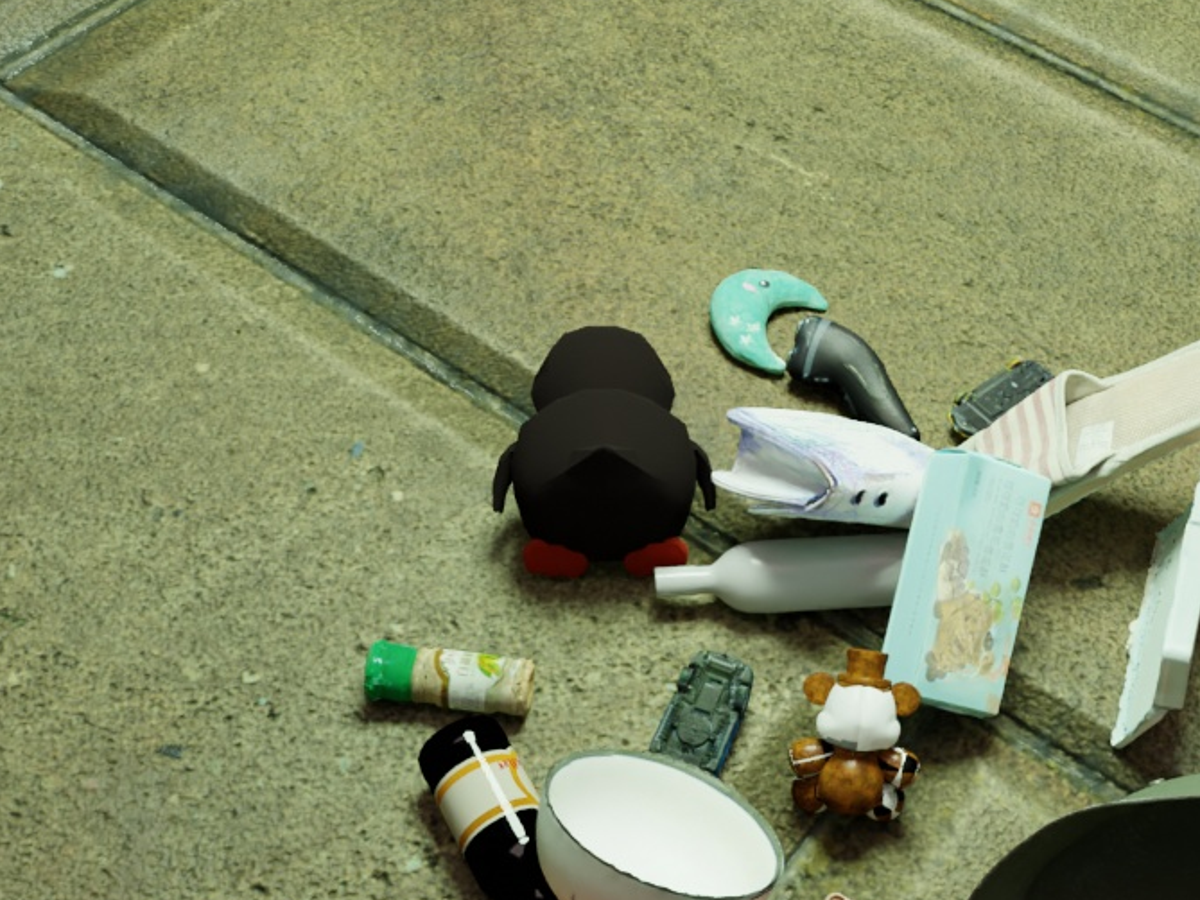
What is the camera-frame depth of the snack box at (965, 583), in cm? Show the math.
Edges: (991, 456), (935, 706)
Physical span across the line of sight ≈ 17.6 cm
Apparent span = sqrt((991 - 935)^2 + (706 - 456)^2) = 256 px
Focal length ≈ 1650 px
Distance = focal length * physical span / apparent span = 1650 * 17.6 / 256 = 113.4 cm
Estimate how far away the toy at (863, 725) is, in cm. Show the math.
Edges: (854, 648), (854, 816)
Physical span across the line of sight ≈ 11.1 cm
Apparent span = 816 - 648 = 168 px
Distance = focal length * physical span / apparent span = 1650 * 11.1 / 168 = 109.0 cm
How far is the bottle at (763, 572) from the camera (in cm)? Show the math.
Edges: (654, 584), (901, 569)
Physical span across the line of sight ≈ 17.8 cm
Apparent span = sqrt((901 - 654)^2 + (584 - 569)^2) = 247 px
Distance = focal length * physical span / apparent span = 1650 * 17.8 / 247 = 118.9 cm
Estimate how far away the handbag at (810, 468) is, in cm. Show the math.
Edges: (712, 474), (917, 499)
Physical span across the line of sight ≈ 14.7 cm
Apparent span = sqrt((917 - 712)^2 + (499 - 474)^2) = 207 px
Distance = focal length * physical span / apparent span = 1650 * 14.7 / 207 = 117.2 cm
